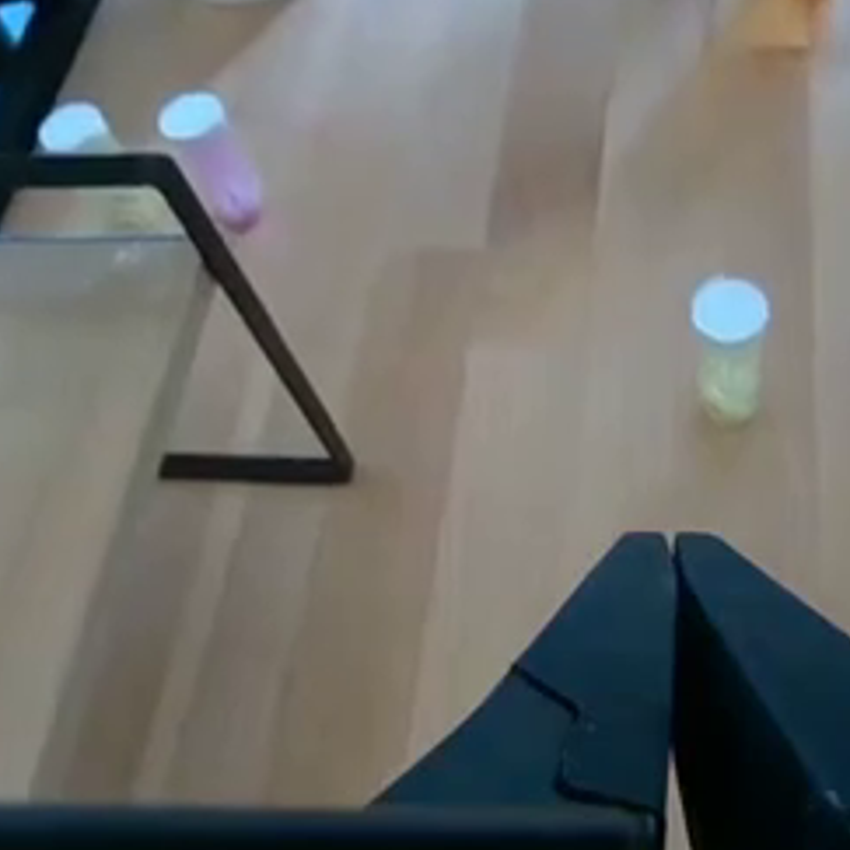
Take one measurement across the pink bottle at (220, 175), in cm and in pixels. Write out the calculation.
Actual span ≈ 6.8 cm
Edges: (180, 95), (248, 230)
Span in pixels = √((248 - 180)² + (230 - 95)²) = 151 px
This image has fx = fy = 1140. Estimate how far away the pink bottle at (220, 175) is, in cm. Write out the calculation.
Distance = focal length × actual span / span in pixels = 1140 × 6.8 / 151 = 51.3 cm
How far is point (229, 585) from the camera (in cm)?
42.9
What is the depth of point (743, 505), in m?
0.422
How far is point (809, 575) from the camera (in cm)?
40.5
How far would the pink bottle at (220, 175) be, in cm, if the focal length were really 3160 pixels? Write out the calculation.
Distance = focal length × actual span / span in pixels = 3160 × 6.8 / 151 = 142.3 cm
